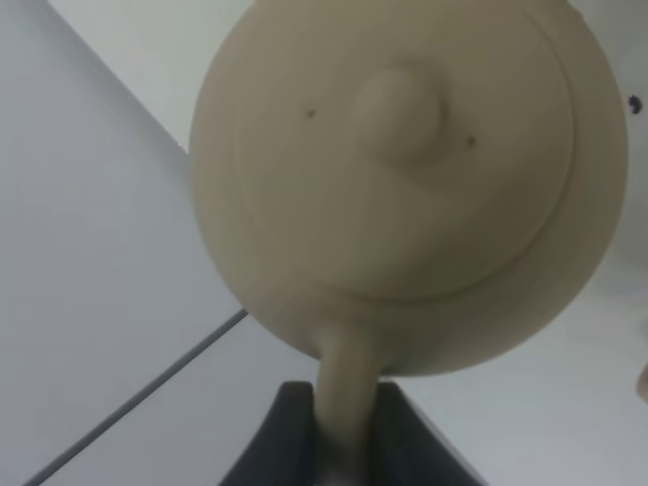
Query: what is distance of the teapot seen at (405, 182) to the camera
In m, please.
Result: Close to 0.099 m.
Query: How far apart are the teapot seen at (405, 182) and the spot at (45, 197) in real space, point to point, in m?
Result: It's about 0.315 m.
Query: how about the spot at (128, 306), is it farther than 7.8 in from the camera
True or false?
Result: True
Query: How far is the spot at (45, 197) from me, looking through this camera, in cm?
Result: Somewhere near 35.9 cm.
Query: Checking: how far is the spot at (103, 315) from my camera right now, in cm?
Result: Approximately 34.7 cm.
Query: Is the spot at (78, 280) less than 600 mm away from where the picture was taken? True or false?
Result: True
